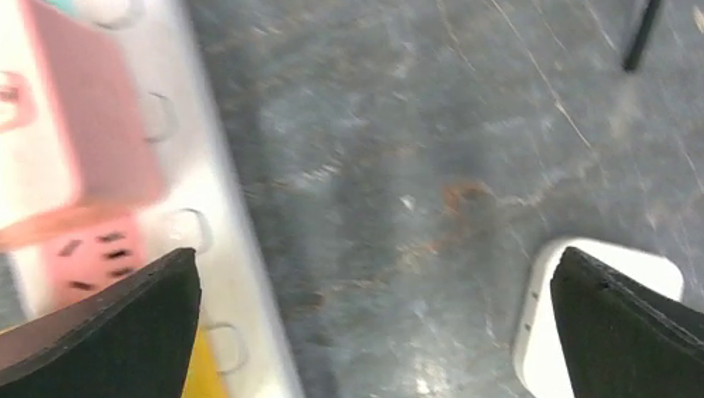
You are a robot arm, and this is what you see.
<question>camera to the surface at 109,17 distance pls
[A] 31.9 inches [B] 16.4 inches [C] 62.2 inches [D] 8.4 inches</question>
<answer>D</answer>
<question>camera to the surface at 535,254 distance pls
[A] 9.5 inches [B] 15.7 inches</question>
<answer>A</answer>
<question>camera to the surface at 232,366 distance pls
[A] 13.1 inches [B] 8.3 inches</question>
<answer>B</answer>
